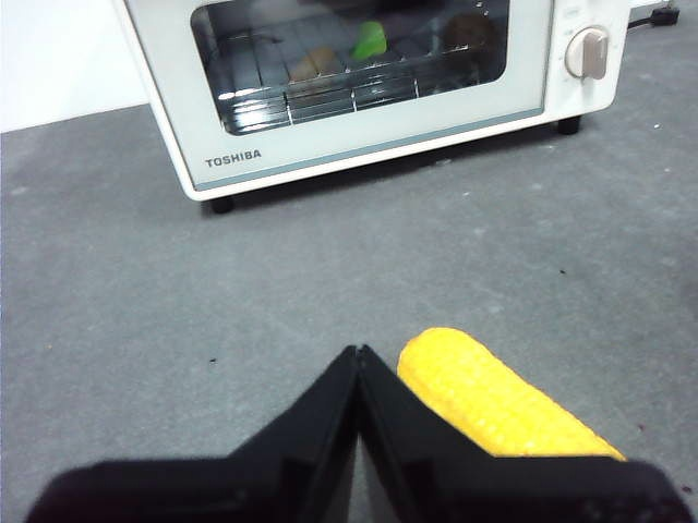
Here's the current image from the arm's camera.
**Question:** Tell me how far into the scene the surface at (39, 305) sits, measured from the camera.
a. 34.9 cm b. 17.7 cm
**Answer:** a.

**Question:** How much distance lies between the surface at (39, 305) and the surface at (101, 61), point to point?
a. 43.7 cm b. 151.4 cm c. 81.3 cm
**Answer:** a.

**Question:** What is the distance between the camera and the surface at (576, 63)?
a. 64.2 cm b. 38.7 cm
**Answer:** b.

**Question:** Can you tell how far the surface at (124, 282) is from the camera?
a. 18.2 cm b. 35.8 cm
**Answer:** b.

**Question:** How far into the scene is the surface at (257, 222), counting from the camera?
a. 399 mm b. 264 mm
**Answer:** a.

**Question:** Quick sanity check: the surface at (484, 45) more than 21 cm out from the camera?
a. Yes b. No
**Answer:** a.

